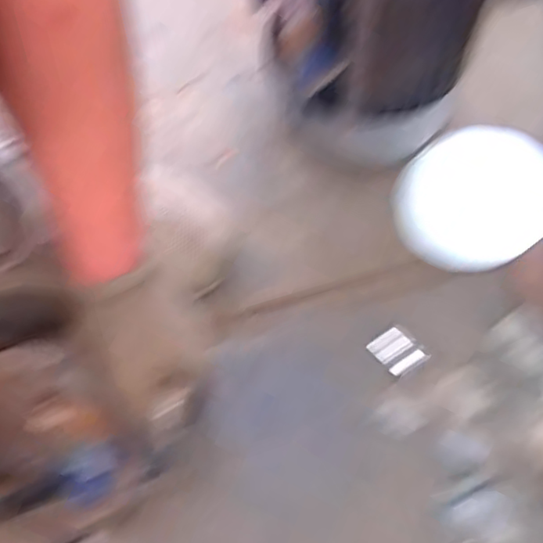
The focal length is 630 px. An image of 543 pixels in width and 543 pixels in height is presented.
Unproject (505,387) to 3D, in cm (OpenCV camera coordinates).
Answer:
(18.3, 9.1, 49.5)

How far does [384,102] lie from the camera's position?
18.82 inches

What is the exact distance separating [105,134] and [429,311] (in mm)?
311

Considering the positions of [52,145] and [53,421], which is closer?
[52,145]

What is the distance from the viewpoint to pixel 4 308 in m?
0.536

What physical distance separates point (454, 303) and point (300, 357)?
139 millimetres

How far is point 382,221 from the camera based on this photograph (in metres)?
0.569

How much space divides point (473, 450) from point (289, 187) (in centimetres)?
27.7

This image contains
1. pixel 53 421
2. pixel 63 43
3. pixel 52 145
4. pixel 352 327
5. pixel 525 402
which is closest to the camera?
pixel 63 43

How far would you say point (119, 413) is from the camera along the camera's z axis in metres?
0.445

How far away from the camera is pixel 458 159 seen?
1.873 feet

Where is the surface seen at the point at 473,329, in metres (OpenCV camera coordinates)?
(0.168, 0.048, 0.521)

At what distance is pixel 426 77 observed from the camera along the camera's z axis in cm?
45.7

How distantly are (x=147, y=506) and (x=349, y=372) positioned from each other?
0.188 metres

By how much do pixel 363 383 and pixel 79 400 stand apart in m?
0.224

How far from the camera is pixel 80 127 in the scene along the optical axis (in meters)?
0.349

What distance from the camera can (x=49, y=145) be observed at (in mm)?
356

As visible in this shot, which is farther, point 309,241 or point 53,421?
point 309,241

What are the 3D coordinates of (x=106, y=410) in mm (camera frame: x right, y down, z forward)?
(-115, 96, 445)

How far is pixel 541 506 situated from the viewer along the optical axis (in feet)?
1.512

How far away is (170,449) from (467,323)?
25.9 centimetres

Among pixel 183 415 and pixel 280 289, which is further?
pixel 280 289

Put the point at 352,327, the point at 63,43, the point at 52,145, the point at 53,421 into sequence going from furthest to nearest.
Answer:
the point at 352,327 → the point at 53,421 → the point at 52,145 → the point at 63,43
